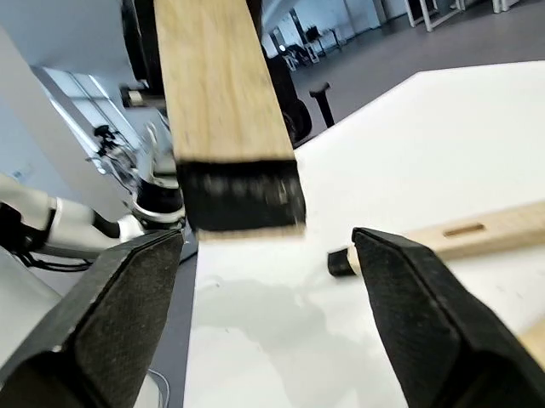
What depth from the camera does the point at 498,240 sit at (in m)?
0.21

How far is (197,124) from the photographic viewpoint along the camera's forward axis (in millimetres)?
121

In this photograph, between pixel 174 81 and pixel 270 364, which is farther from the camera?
pixel 270 364

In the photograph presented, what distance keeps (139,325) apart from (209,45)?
13.5 cm

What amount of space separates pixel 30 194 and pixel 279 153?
31.1 centimetres

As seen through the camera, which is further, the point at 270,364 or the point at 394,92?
the point at 394,92

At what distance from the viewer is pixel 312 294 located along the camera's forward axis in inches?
11.70

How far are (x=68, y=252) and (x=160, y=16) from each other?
296 mm

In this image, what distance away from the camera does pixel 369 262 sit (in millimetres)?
88

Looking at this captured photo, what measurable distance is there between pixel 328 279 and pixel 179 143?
0.778 ft

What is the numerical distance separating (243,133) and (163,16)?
7.9cm

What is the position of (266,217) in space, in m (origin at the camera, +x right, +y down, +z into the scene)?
(-0.002, -0.001, 0.120)

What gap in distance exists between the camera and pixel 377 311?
83 mm

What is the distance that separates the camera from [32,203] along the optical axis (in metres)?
0.28

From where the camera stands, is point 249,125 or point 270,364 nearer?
point 249,125

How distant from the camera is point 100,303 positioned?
0.06 m

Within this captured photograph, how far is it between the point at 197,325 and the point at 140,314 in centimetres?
32.4

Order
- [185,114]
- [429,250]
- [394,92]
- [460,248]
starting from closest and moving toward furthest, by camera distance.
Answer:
[429,250] → [185,114] → [460,248] → [394,92]

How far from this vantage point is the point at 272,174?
0.398 feet

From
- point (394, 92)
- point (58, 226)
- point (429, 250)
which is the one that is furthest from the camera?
point (394, 92)

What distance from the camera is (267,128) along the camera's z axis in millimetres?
125

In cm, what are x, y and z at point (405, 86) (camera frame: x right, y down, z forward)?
(33.8, -33.3, 64.5)

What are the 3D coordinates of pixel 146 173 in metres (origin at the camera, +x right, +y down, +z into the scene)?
(-0.140, -0.053, 0.295)
